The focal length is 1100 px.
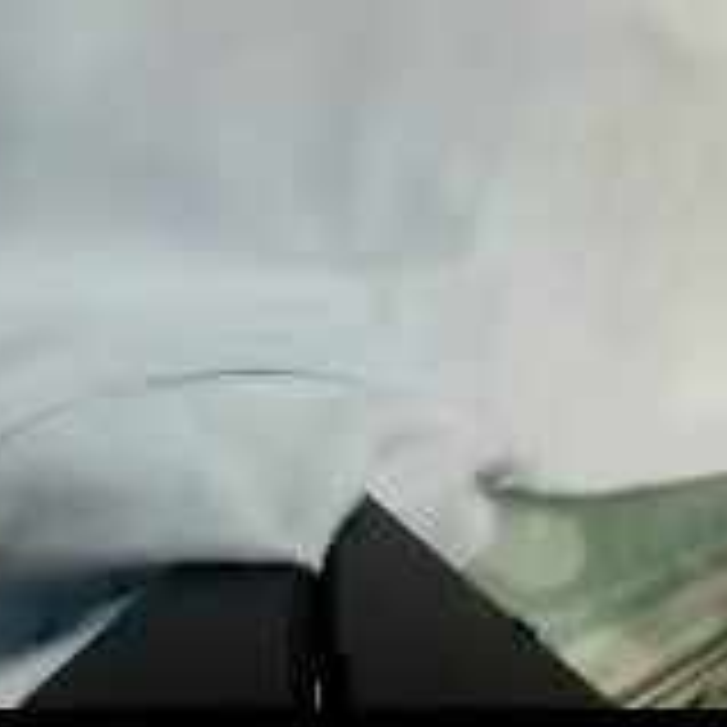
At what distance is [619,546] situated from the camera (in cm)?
44.1

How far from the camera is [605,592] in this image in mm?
451

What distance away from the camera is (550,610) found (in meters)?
0.42

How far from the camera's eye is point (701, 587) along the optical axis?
0.54 meters

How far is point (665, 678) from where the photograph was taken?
554mm

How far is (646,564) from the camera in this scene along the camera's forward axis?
0.47 meters

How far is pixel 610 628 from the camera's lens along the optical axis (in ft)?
1.54

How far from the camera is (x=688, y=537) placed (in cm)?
49.4

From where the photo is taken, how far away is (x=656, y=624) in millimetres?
513
